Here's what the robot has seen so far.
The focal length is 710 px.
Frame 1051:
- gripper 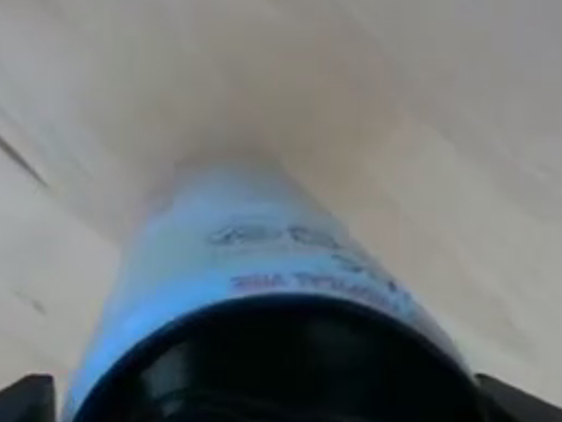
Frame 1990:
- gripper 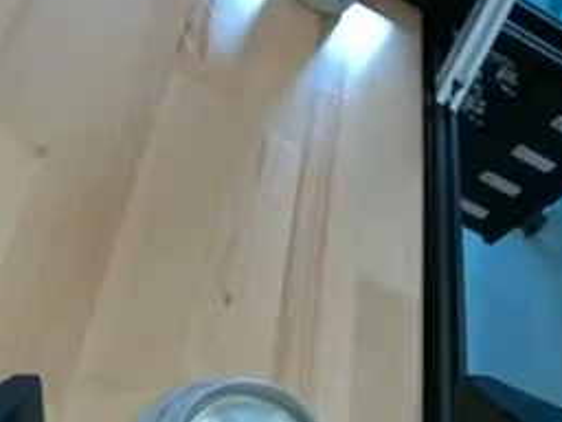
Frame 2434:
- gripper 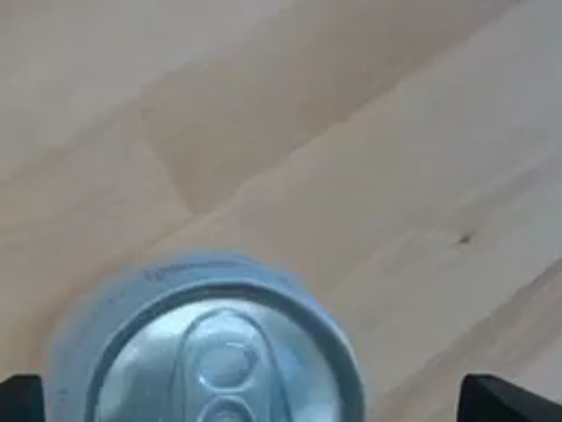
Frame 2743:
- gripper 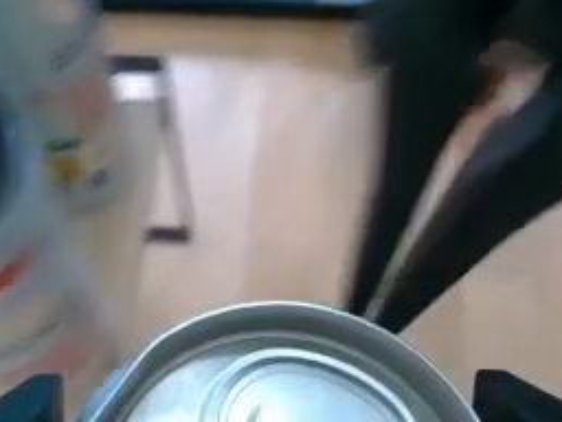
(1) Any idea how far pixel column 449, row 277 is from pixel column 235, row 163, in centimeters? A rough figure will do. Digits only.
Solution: 34
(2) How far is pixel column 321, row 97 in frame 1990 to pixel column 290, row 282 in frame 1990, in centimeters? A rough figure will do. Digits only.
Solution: 16
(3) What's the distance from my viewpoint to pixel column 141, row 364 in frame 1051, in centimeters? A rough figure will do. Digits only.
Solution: 8
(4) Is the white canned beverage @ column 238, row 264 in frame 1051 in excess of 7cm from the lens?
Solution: Yes.
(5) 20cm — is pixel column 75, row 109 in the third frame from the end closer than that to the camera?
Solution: No.
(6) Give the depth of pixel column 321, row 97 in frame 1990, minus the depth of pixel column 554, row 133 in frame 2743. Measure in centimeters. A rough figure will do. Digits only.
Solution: 33
